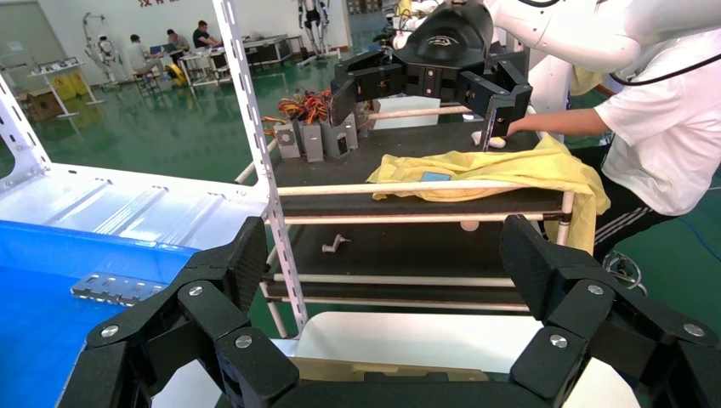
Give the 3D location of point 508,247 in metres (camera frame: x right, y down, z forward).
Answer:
(0.060, 0.016, 0.152)

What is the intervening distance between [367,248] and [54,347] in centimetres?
119.1

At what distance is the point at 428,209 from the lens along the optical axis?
1120 mm

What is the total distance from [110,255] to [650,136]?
1274 mm

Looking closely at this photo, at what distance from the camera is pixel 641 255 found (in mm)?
1800

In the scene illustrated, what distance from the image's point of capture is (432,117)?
1814 mm

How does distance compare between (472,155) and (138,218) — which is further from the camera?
(472,155)

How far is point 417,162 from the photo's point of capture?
4.156 feet

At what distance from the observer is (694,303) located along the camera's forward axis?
154.9 centimetres

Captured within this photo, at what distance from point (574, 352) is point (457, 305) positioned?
4.241ft

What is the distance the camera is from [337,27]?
18.822 ft

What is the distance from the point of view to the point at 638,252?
5.985ft

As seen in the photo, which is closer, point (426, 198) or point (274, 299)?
point (426, 198)

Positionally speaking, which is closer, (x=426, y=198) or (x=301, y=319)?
(x=301, y=319)

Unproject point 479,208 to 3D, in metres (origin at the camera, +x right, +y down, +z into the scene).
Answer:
(0.346, 0.000, 1.089)

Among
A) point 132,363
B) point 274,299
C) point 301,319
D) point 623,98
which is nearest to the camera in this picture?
point 132,363

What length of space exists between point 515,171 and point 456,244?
18.91 inches

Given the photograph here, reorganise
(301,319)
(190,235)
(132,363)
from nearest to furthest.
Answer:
1. (132,363)
2. (190,235)
3. (301,319)

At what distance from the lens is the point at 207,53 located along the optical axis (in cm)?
557.9

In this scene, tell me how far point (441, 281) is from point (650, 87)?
83.3 centimetres

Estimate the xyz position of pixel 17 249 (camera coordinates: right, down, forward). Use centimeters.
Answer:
(-45.8, 5.5, 48.9)

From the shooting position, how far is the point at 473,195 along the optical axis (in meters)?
1.104

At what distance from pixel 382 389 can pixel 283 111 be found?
61.34 inches
